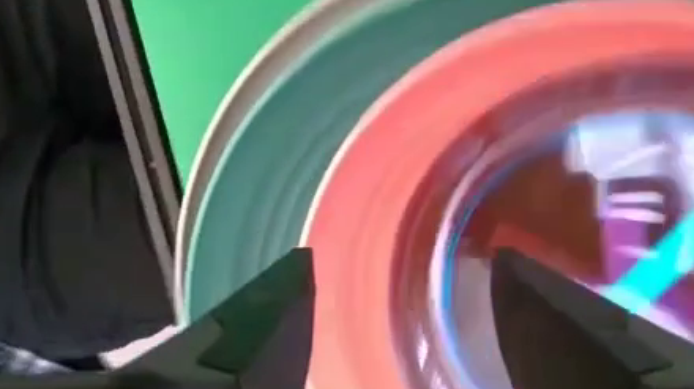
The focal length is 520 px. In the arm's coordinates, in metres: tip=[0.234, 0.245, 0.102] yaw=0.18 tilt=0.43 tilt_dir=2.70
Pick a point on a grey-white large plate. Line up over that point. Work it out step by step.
Grey-white large plate: pixel (226, 205)
Going straight down, the gripper lands at: (461, 224)
Offset right in the image ≈ -0.091 m
Offset up in the image ≈ 0.001 m
Image right, in the arm's axes = (cos(yaw), sin(yaw)) = (cos(0.18), sin(0.18)) = (0.984, 0.179)
Image up, in the arm's axes = (-sin(yaw), cos(yaw)) = (-0.179, 0.984)
Move = offset right × image right + offset up × image up = -0.091 × (0.984, 0.179) + 0.001 × (-0.179, 0.984) = (-0.090, -0.015) m
Target = tip + move = (0.234, 0.245) + (-0.090, -0.015) = (0.144, 0.230) m
Distance to move = √((-0.090)² + (-0.015)²) = 0.091 m
Already lined up (within 0.02 m)? 0.091 ≥ 0.02, so no
